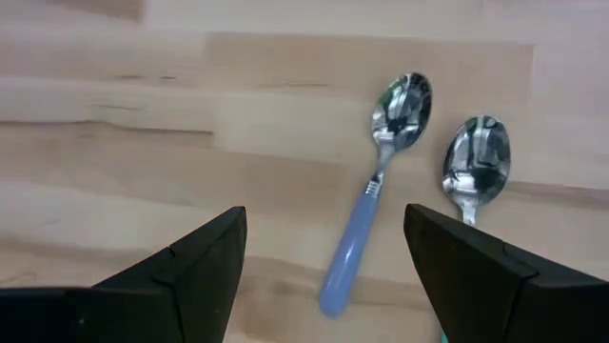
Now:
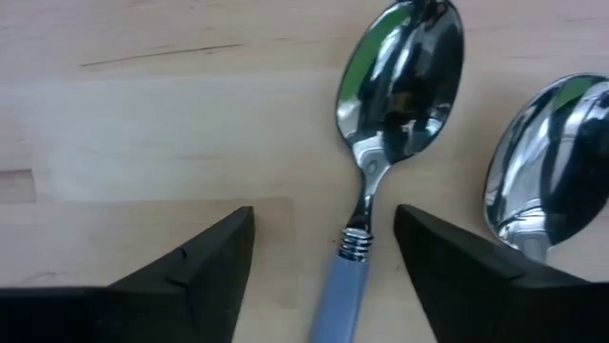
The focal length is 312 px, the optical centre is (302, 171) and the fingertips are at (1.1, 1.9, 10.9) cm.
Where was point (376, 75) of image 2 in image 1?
[391, 106]
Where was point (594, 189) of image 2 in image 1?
[496, 167]
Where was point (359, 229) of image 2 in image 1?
[375, 181]
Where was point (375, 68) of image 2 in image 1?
[389, 101]
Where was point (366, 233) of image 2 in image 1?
[379, 184]
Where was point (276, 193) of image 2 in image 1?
[336, 160]
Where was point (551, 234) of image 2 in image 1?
[478, 195]
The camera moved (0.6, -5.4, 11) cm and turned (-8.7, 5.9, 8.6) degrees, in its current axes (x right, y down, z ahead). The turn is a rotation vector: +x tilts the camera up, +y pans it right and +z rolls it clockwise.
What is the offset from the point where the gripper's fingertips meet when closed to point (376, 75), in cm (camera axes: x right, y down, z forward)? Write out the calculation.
Match in image 1: (391, 106)
Lens distortion: small
With the camera's turn undone = (391, 106) rotated by (8.7, -5.9, -8.6) degrees = (346, 46)
Parallax in x = 346 − 376 = -30 px
Pixels from centre = 346 − 302 = 44 px
Depth = (focal length × move right − pixels from centre × move ahead) ÷ parallax = (312 × 0.6 − 44 × 11) ÷ (-30) = (187.2 − 484) ÷ (-30) = -296.8 ÷ (-30) = 9.9 cm
Right of the camera = (x − centre x) × depth ÷ focal length = (376 − 302) × 9.9 ÷ 312 = 2.3 cm
Down from the camera = (y − centre y) × depth ÷ focal length = (75 − 171) × 9.9 ÷ 312 = -3.0 cm
Offset = (right, down, depth) − fingertips = (2.3, -3.0, 9.9) − (1.1, 1.9, 10.9) = (1.2, -4.9, -1.0) cm
Between the fingers? no
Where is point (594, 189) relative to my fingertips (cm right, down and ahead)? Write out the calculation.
Match in image 1: (496, 167)
Lens distortion: small
With the camera's turn undone = (496, 167) rotated by (8.7, -5.9, -8.6) degrees = (451, 95)
Parallax in x = 451 − 594 = -143 px
Pixels from centre = 451 − 302 = 149 px
Depth = (focal length × move right − pixels from centre × move ahead) ÷ parallax = (312 × 0.6 − 149 × 11) ÷ (-143) = (187.2 − 1639) ÷ (-143) = -1451.8 ÷ (-143) = 10.2 cm
Right of the camera = (x − centre x) × depth ÷ focal length = (594 − 302) × 10.2 ÷ 312 = 9.5 cm
Down from the camera = (y − centre y) × depth ÷ focal length = (189 − 171) × 10.2 ÷ 312 = 0.6 cm
Offset = (right, down, depth) − fingertips = (9.5, 0.6, 10.2) − (1.1, 1.9, 10.9) = (8.4, -1.3, -0.7) cm
Between the fingers? no
